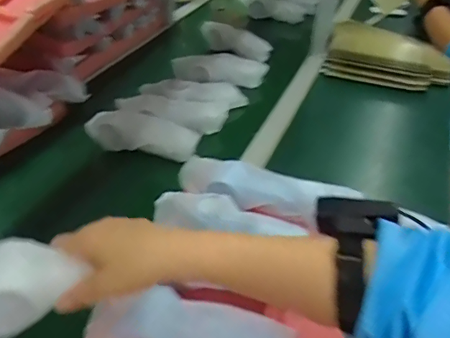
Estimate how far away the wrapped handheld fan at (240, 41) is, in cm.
113.9
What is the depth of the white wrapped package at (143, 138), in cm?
78.3
